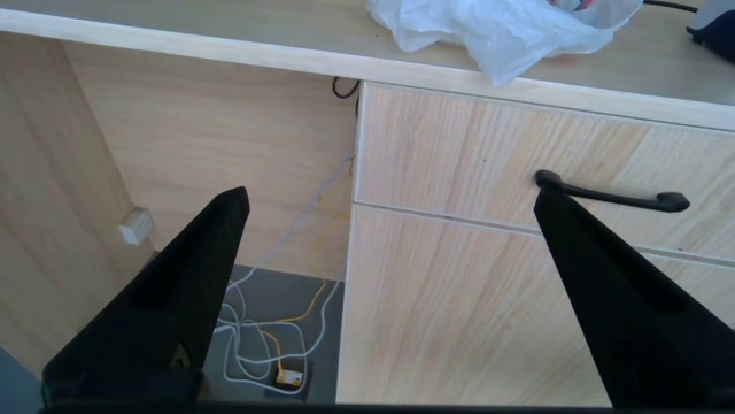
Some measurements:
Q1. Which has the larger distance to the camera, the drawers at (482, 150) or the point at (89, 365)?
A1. The drawers at (482, 150).

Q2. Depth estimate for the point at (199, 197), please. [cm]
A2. Roughly 111.1 centimetres.

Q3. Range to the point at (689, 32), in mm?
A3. Roughly 397 millimetres.

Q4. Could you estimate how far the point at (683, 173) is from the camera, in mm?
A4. Roughly 301 millimetres.

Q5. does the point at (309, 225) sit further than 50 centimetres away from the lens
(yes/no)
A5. Yes.

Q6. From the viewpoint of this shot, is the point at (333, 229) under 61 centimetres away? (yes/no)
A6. No.

